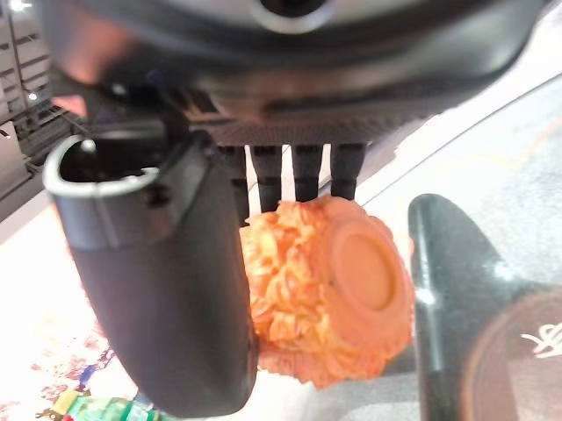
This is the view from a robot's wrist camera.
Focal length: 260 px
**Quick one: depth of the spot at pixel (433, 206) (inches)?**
approximately 10 inches

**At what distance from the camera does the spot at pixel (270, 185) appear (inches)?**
approximately 5 inches

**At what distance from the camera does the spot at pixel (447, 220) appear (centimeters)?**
approximately 24 centimeters

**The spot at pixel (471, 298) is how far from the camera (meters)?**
approximately 0.18 meters

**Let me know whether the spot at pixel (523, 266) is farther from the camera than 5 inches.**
yes

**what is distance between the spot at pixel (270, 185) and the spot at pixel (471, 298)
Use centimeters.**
approximately 16 centimeters

